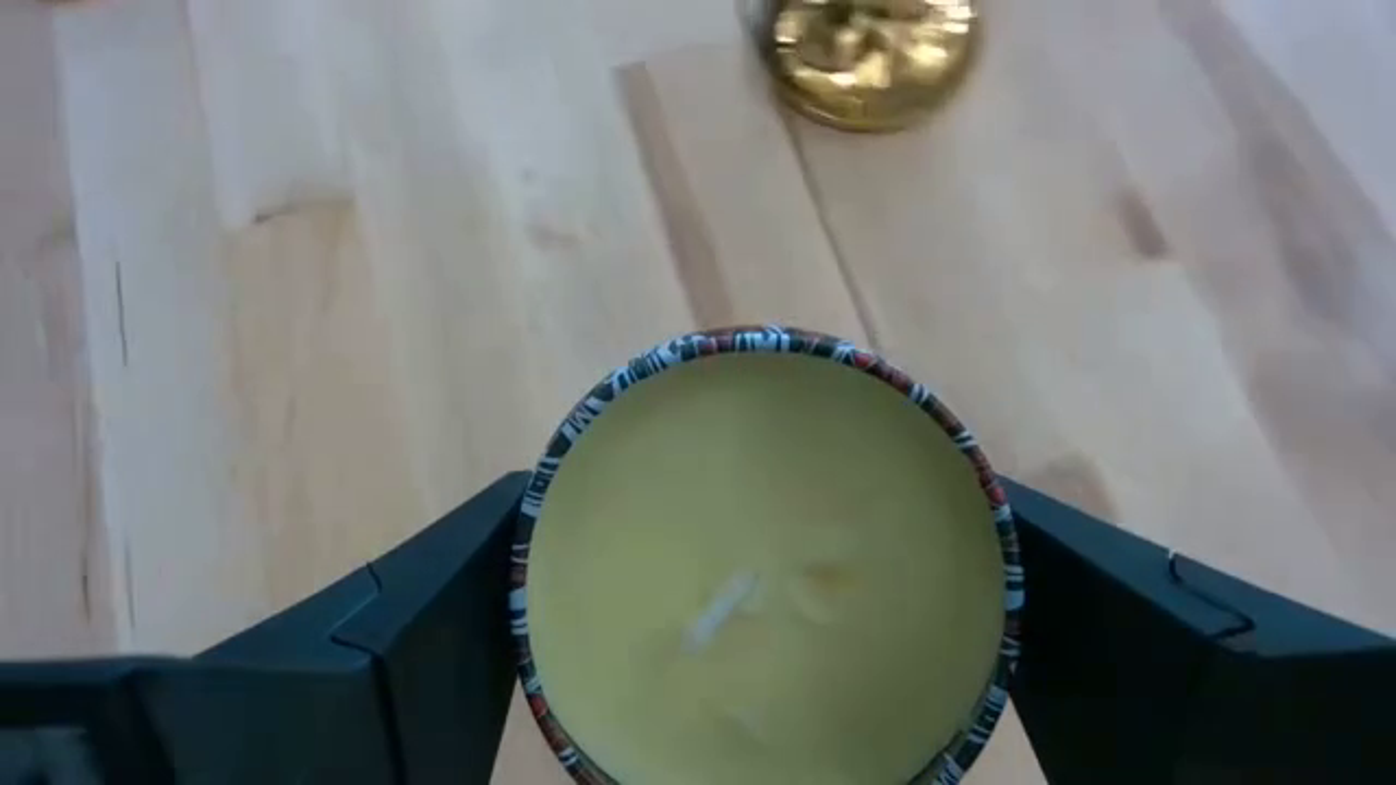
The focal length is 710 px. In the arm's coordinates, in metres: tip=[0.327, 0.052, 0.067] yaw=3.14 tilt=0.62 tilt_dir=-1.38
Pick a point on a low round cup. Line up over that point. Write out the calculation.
Low round cup: pixel (762, 557)
Spot straight below the gripper: (763, 507)
Gap right in the image ≈ 0.001 m
Gap up in the image ≈ -0.008 m
Image right, in the arm's axes = (cos(yaw), sin(yaw)) = (cos(3.14), sin(3.14)) = (-1.000, 0.002)
Image up, in the arm's axes = (-sin(yaw), cos(yaw)) = (-0.002, -1.000)
Move = gap right × image right + gap up × image up = 0.001 × (-1.000, 0.002) + (-0.008) × (-0.002, -1.000) = (-0.001, 0.008) m
New position = tip + move = (0.327, 0.052) + (-0.001, 0.008) = (0.326, 0.060) m
Distance to move = √((-0.001)² + 0.008²) = 0.008 m
Lined up before moving (within 0.02 m)? 0.008 < 0.02, so yes
